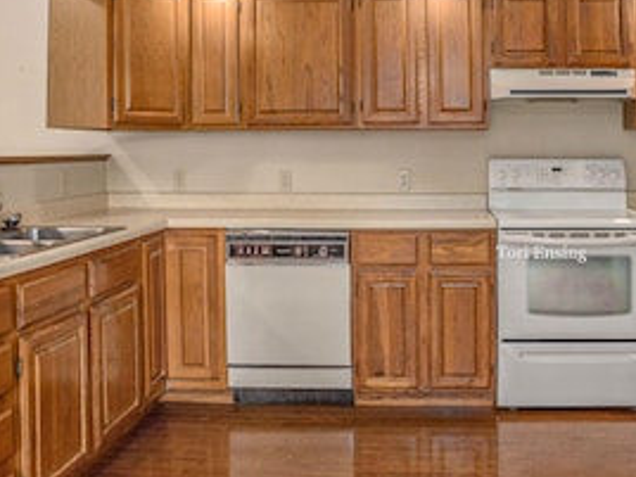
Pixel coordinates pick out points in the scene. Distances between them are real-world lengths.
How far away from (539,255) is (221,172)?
6.61ft

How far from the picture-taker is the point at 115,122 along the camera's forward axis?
3487 mm

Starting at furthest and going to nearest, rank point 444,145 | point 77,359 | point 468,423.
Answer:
point 444,145 → point 468,423 → point 77,359

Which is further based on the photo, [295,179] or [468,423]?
[295,179]

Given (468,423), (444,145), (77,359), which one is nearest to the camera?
(77,359)

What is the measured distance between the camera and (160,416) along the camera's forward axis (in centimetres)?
348

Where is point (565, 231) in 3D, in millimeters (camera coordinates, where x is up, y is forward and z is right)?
(39, 3024, 1259)

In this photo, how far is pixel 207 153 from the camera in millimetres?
4006

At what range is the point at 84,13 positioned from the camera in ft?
11.2

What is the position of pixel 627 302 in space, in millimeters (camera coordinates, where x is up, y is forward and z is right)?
(-322, 3029, 1573)

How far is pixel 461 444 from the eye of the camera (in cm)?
294

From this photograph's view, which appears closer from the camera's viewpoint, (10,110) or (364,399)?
(364,399)

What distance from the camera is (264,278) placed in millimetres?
3381

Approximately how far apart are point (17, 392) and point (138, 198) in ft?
6.39

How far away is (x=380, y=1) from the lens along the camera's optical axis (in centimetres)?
335

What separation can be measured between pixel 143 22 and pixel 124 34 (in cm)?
13

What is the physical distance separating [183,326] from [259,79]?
1.38 meters

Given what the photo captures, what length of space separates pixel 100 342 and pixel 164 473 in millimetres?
603

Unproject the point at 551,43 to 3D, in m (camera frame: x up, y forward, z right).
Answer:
(1.08, 3.20, 1.30)

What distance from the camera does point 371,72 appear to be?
11.2ft

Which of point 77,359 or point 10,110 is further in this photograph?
point 10,110

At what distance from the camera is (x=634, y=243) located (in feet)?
9.78

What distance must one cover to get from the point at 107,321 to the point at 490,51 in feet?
7.58
